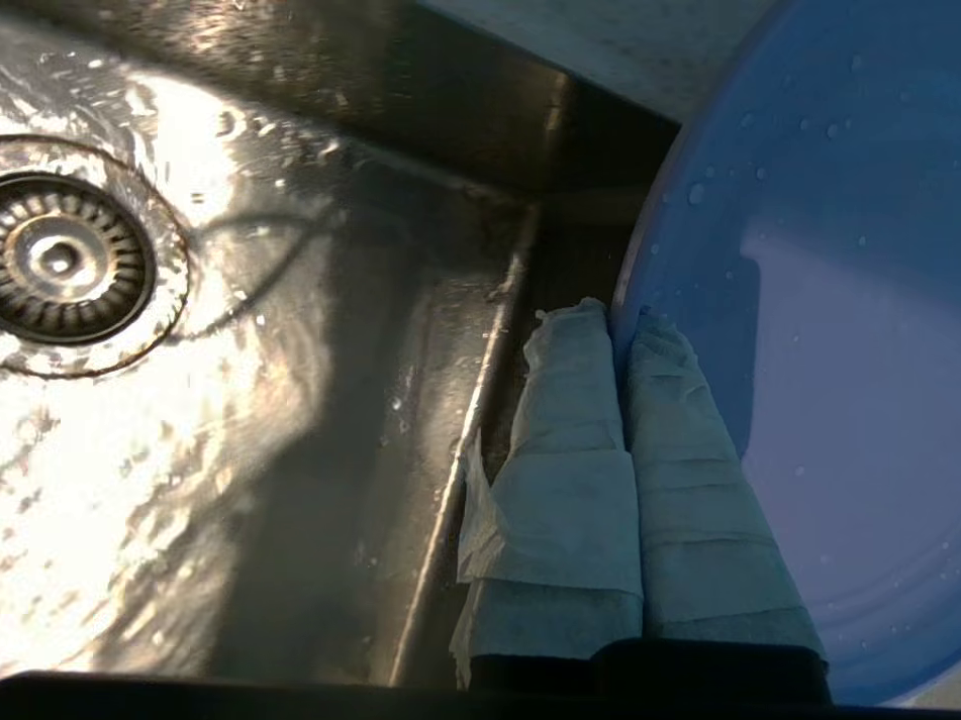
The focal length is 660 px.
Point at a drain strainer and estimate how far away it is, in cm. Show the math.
Position in the image: (44, 250)
Edges: (17, 368), (70, 143)
Apparent size = √((70 − 17)² + (368 − 143)²) = 231 px
True size ≈ 11.7 cm
Depth = focal length × true size ÷ apparent size = 660 × 11.7 ÷ 231 = 33.4 cm
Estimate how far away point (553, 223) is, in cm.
40.1
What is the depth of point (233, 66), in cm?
31.7
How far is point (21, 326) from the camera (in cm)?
33.0
